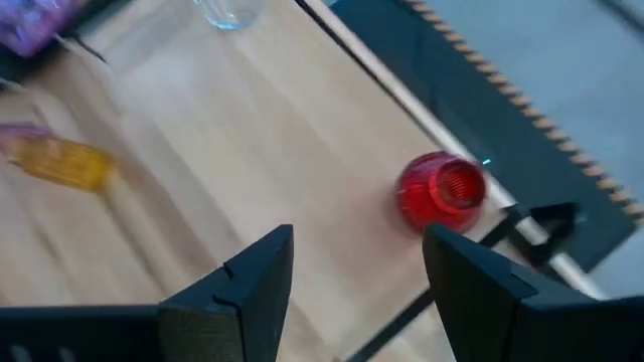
1. Of the surface at [471, 86] and the surface at [357, 230], is the latter farther from the camera?
No
2. How far is the surface at [298, 236] from me, looking through this camera in centimetres? Just the number.
30.3
3. depth check: the surface at [564, 108] beyond the surface at [356, 226]?
Yes
4. What's the as-the-crow-flies distance from the surface at [356, 226] to the surface at [471, 86] in centimetres? Just the number.
122.9
5. What's the camera's distance to the surface at [356, 27] in centimetres? Just the number.
139.4
6. Give the depth of the surface at [255, 31] relative to the camera. (Unit: centimetres) Just the number.
34.4
7. how far away is the surface at [564, 108] from the surface at [255, 31]
(Unit: centimetres) Just the number.
139.3
